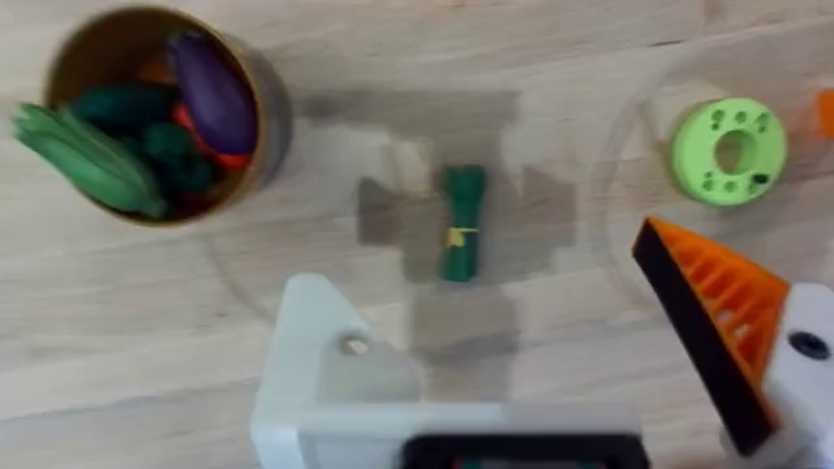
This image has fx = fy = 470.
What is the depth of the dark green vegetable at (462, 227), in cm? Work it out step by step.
True size ≈ 10.0 cm
Endpoints: (461, 281), (464, 165)
Apparent size = √((464 − 461)² + (281 − 165)²) = 116 px
Depth = focal length × true size ÷ apparent size = 470 × 10.0 ÷ 116 = 40.5 cm
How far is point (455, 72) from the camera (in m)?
0.420
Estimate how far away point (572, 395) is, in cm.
43.5
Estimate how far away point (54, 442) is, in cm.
42.9
